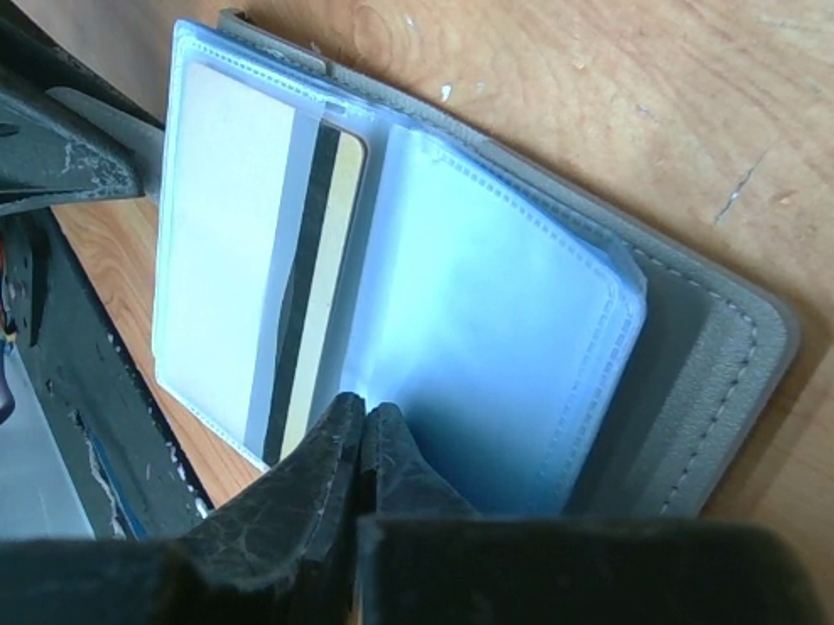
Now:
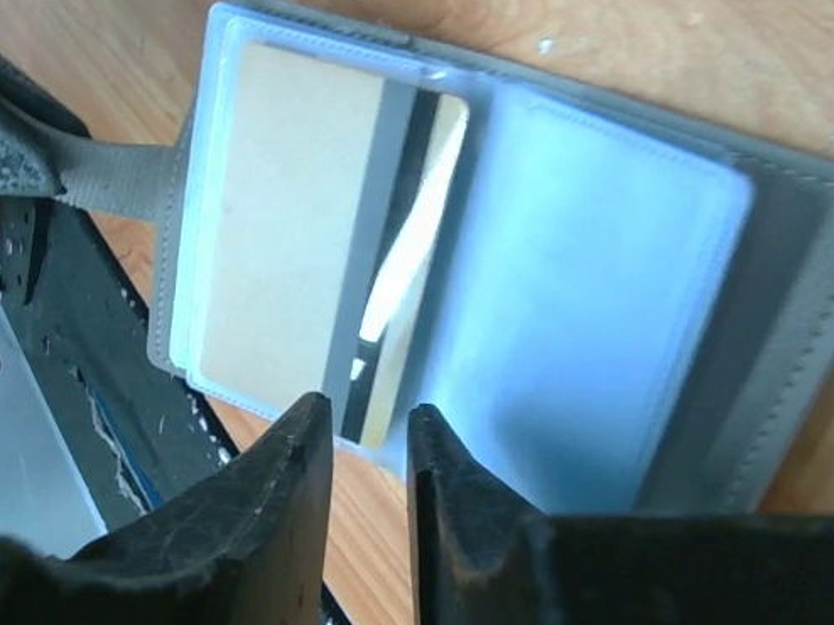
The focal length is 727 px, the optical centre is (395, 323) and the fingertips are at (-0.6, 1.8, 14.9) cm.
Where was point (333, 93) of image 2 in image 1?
[256, 121]
